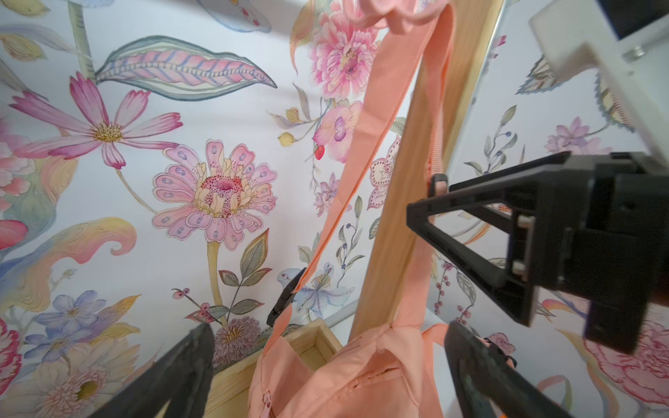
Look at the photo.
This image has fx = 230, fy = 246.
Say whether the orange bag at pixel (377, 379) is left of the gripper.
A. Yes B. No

B.

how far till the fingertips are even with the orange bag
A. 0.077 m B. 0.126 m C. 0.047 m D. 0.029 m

A.

